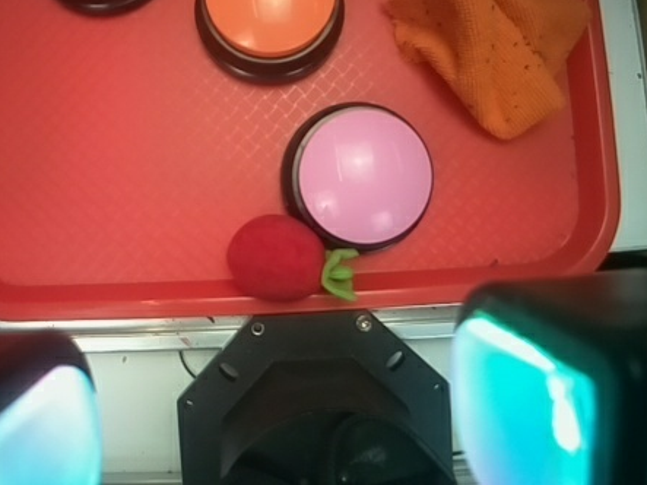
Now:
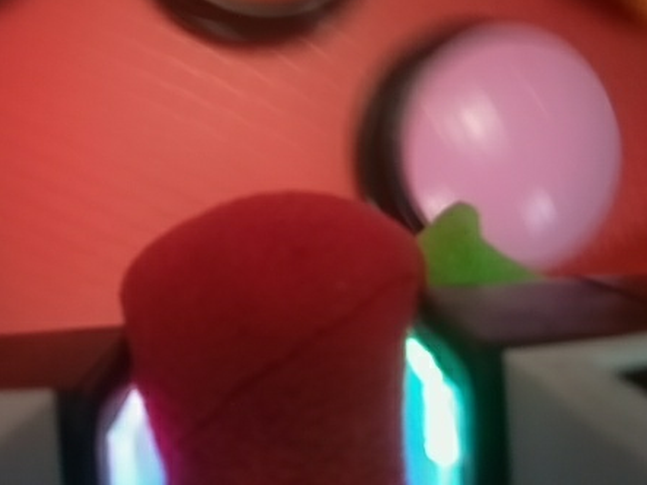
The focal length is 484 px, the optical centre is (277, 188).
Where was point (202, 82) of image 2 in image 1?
[213, 94]
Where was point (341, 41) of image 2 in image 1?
[299, 96]
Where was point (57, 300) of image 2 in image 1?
[89, 188]
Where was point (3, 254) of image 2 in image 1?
[70, 152]
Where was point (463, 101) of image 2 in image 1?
[342, 143]
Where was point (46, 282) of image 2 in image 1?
[87, 176]
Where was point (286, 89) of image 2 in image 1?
[259, 113]
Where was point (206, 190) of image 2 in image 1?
[195, 155]
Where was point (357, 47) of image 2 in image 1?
[308, 103]
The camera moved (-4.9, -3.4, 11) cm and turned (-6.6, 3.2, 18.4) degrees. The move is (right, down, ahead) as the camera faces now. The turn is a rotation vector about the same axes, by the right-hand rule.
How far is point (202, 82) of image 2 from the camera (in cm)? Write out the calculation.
In image 1: (213, 94)
Lens distortion: small
With the camera's turn undone = (213, 94) rotated by (6.6, -3.2, -18.4) degrees = (147, 65)
Disparity in x = 147 - 202 = -55 px
Pixels from centre = 147 - 277 = -130 px
Depth = (focal length * move right - pixels from centre * move ahead) / disparity = (484 * (-4.9) - (-130) * 11) / (-55) = (-2371.6 - (-1430)) / (-55) = -941.6 / (-55) = 17.1 cm
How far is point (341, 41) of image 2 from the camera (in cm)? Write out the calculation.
In image 1: (299, 96)
Lens distortion: small
With the camera's turn undone = (299, 96) rotated by (6.6, -3.2, -18.4) degrees = (232, 40)
Disparity in x = 232 - 341 = -109 px
Pixels from centre = 232 - 277 = -45 px
Depth = (focal length * move right - pixels from centre * move ahead) / disparity = (484 * (-4.9) - (-45) * 11) / (-109) = (-2371.6 - (-495)) / (-109) = -1876.6 / (-109) = 17.2 cm
